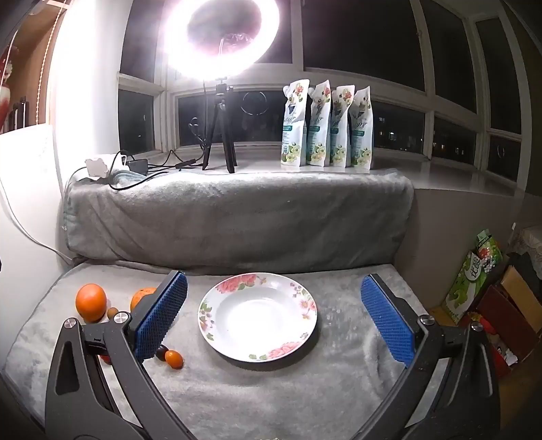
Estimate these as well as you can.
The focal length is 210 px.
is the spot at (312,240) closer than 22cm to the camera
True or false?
false
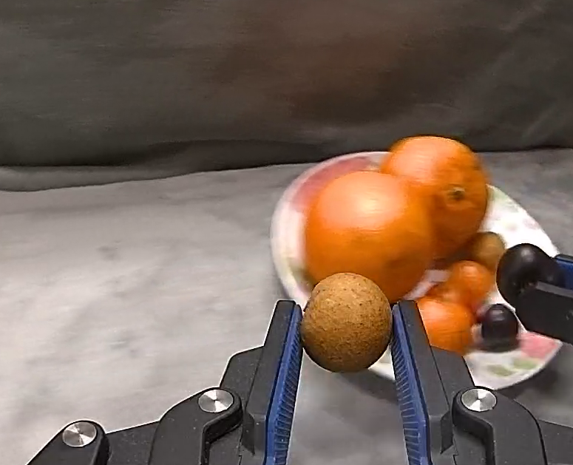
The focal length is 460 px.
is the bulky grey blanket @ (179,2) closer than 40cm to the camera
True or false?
true
